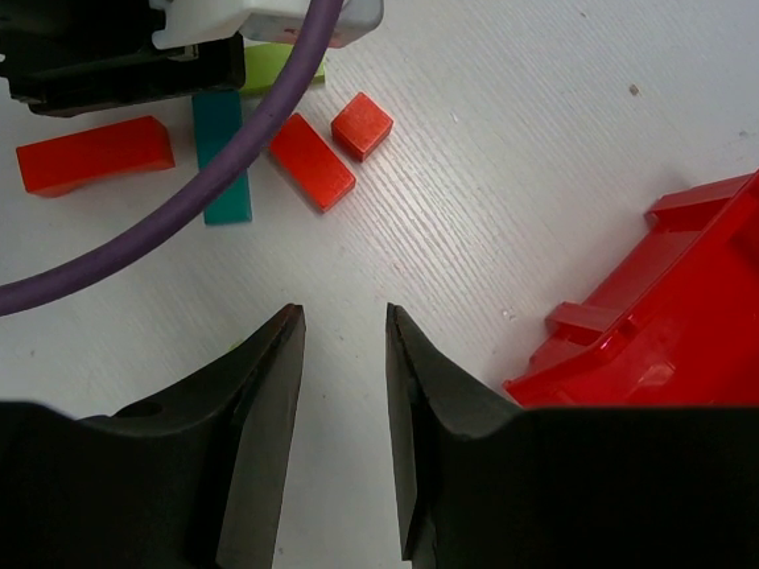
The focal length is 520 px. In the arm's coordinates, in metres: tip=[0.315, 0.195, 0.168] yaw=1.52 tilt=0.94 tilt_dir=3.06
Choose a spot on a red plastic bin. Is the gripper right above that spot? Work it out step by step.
Red plastic bin: pixel (683, 318)
Where the gripper would land: (344, 302)
Offset right in the picture: about 0.205 m
Offset up in the picture: about -0.008 m
Picture right, in the arm's axes = (cos(yaw), sin(yaw)) = (cos(1.52), sin(1.52)) = (0.051, 0.999)
Picture up, in the arm's axes = (-sin(yaw), cos(yaw)) = (-0.999, 0.051)
Move = offset right * picture right + offset up * picture up = 0.205 * (0.051, 0.999) + (-0.008) * (-0.999, 0.051) = (0.018, 0.204) m
Target = tip + move = (0.315, 0.195) + (0.018, 0.204) = (0.333, 0.399) m
Length of the move = sqrt(0.018^2 + 0.204^2) = 0.205 m
Lined up (within 0.02 m)? 0.205 >= 0.02, so no
